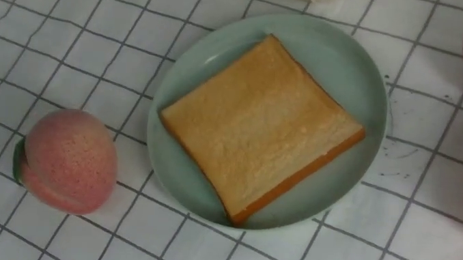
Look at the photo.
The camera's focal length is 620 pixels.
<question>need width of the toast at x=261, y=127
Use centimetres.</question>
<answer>about 11.0 cm</answer>
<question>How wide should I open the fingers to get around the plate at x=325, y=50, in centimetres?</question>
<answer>about 18.6 cm</answer>
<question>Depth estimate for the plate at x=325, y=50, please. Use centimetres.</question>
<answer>about 49.4 cm</answer>
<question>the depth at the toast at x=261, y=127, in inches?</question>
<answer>about 18.4 in</answer>
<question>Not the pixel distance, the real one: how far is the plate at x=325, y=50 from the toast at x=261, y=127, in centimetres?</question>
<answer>about 8.8 cm</answer>
